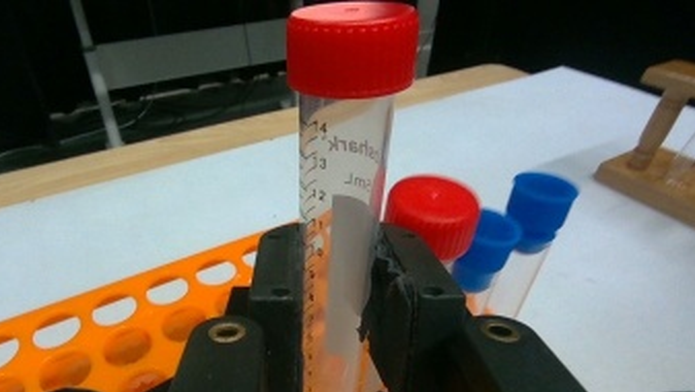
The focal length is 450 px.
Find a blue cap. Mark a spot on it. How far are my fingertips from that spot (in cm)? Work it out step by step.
Where the fingertips would meet: at (333, 278), depth ~ 11.4 cm
Blue cap: at (545, 192), depth ~ 11.9 cm
Ahead = object depth - fingertip depth = 11.9 - 11.4 = 0.5 cm
Right of the fingertips ~ 5.7 cm
Down from the fingertips ~ -2.2 cm
Straight-line distance = sqrt(ahead**2 + right**2 + down**2) = sqrt(0.5**2 + 5.7**2 + (-2.2)**2) = 6.1 cm
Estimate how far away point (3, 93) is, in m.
1.422
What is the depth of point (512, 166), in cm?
36.5
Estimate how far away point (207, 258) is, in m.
0.206
